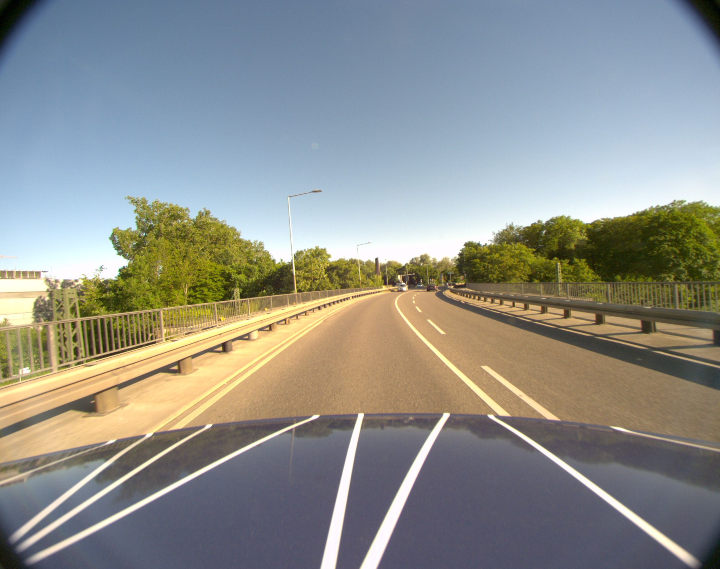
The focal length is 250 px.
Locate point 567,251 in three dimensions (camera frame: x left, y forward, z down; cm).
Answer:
(-5354, 6585, -925)

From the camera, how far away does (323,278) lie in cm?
4348

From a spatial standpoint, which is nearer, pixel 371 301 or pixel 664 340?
pixel 664 340

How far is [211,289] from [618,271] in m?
86.3

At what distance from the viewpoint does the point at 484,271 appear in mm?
52513

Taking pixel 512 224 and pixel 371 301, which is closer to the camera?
pixel 371 301

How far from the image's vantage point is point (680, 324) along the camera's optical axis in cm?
517

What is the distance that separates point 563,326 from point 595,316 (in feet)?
3.79

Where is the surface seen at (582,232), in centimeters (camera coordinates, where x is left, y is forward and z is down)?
(-5076, 5804, -1244)

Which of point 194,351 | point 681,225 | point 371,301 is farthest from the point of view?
point 681,225

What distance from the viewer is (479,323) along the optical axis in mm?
10046

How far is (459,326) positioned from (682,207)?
85.7m

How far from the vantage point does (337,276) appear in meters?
42.5

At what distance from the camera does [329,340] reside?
7809mm

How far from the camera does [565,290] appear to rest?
12906mm

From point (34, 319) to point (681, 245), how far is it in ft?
500

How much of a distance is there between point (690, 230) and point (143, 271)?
320 feet

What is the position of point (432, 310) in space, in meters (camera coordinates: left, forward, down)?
(-4.11, 14.68, 1.36)

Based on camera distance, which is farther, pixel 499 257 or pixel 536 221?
pixel 536 221

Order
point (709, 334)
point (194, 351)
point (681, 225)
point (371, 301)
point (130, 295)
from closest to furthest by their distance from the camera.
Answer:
point (194, 351)
point (709, 334)
point (371, 301)
point (130, 295)
point (681, 225)

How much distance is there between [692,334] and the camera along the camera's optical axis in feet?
16.2

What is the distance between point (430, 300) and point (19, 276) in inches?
4330

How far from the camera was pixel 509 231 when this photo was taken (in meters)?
68.5
